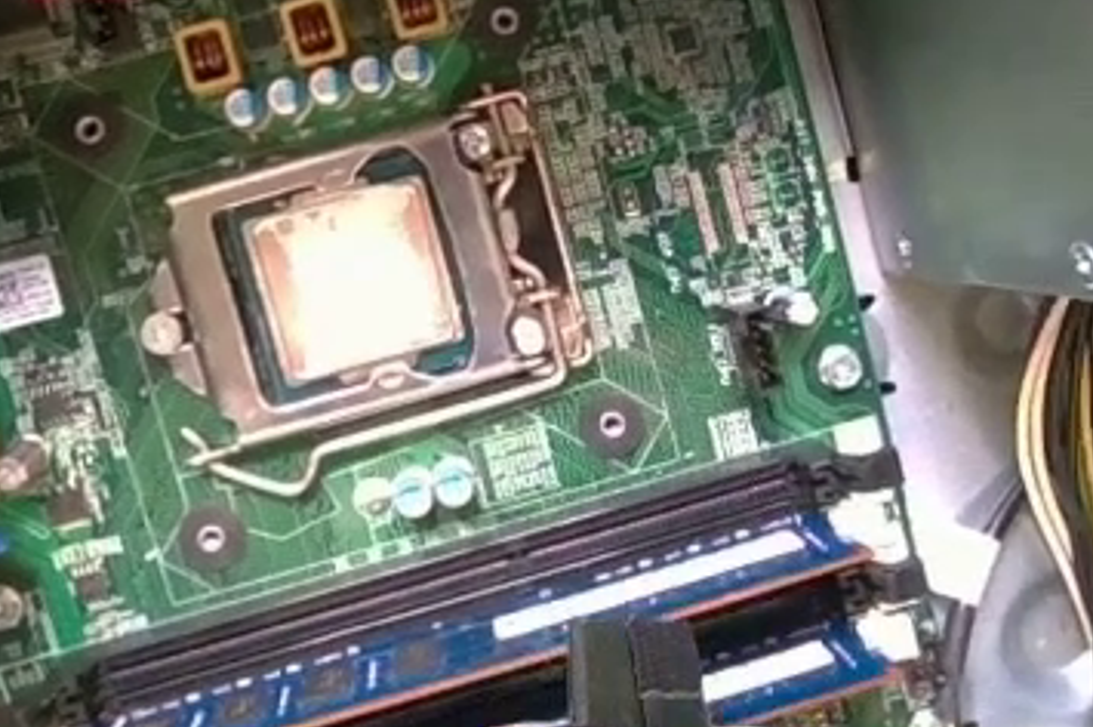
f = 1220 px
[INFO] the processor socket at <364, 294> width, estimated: 51 millimeters
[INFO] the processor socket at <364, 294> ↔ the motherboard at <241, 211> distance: 26 millimeters
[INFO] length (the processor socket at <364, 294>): 73 millimeters
